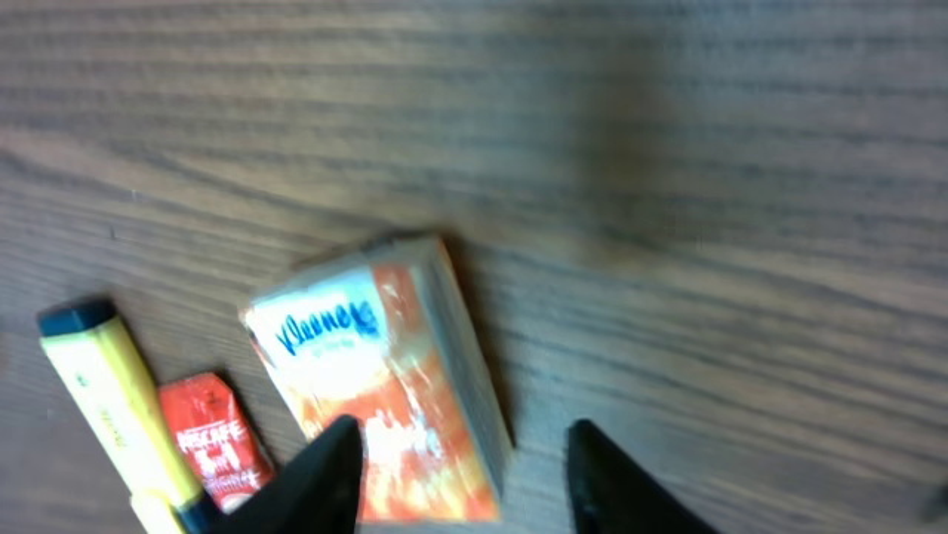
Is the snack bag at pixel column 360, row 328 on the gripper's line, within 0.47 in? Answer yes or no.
No

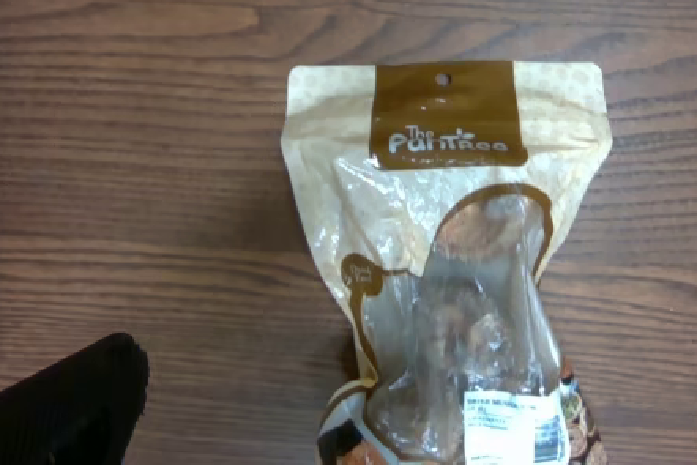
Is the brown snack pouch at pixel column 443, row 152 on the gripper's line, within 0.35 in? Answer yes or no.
No

